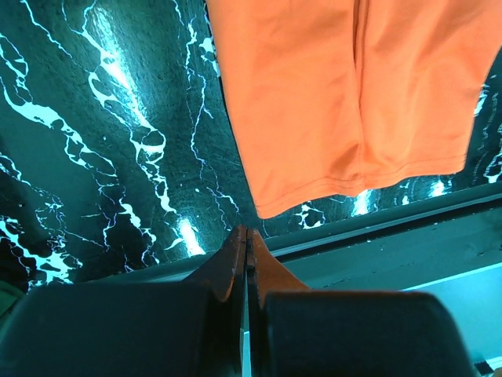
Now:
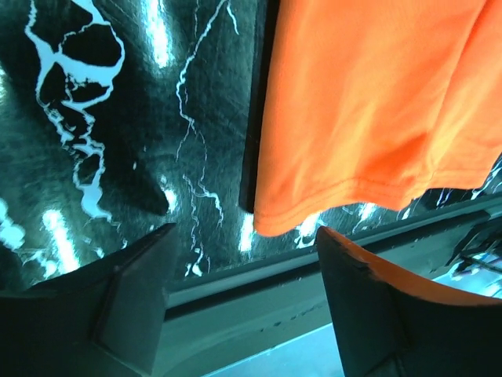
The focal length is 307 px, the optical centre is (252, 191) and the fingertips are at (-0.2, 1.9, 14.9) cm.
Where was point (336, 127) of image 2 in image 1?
[291, 150]
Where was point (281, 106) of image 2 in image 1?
[246, 146]
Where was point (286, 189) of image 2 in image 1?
[268, 189]
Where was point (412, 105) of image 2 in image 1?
[337, 128]
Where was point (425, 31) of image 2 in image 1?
[324, 88]
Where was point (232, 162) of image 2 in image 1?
[232, 177]
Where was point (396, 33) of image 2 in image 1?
[307, 92]
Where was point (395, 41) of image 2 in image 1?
[308, 97]
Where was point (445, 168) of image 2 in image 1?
[417, 160]
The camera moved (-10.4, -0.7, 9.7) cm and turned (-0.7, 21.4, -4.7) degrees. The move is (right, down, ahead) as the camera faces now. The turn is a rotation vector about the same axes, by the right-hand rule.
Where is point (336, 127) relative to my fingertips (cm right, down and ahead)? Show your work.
Match in image 1: (291, 150)
Lens distortion: small
Without the rotation = (291, 150) rotated by (0.7, -21.4, 4.7) degrees = (178, 144)
Disparity in x = 178 - 336 = -158 px
Pixels from centre = 178 - 252 = -74 px
Depth = (focal length × move right - pixels from centre × move ahead) / disparity = (307 × (-10.4) - (-74) × 9.7) / (-158) = (-3192.8 - (-717.8)) / (-158) = -2475 / (-158) = 15.7 cm
Right of the camera = (x - centre x) × depth / focal length = (336 - 252) × 15.7 / 307 = 4.3 cm
Down from the camera = (y - centre y) × depth / focal length = (127 - 191) × 15.7 / 307 = -3.3 cm
Offset = (right, down, depth) - fingertips = (4.3, -3.3, 15.7) - (-0.2, 1.9, 14.9) = (4.5, -5.2, 0.8) cm
If I closed now, would that point be between the fingertips? no
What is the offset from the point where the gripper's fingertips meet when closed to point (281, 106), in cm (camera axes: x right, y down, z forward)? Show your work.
Match in image 1: (246, 146)
Lens distortion: small
Without the rotation = (246, 146) rotated by (0.7, -21.4, 4.7) degrees = (129, 133)
Disparity in x = 129 - 281 = -152 px
Pixels from centre = 129 - 252 = -123 px
Depth = (focal length × move right - pixels from centre × move ahead) / disparity = (307 × (-10.4) - (-123) × 9.7) / (-152) = (-3192.8 - (-1193.1)) / (-152) = -1999.7 / (-152) = 13.2 cm
Right of the camera = (x - centre x) × depth / focal length = (281 - 252) × 13.2 / 307 = 1.2 cm
Down from the camera = (y - centre y) × depth / focal length = (106 - 191) × 13.2 / 307 = -3.7 cm
Offset = (right, down, depth) - fingertips = (1.2, -3.7, 13.2) - (-0.2, 1.9, 14.9) = (1.4, -5.6, -1.7) cm
If I closed now, would that point be between the fingertips? no
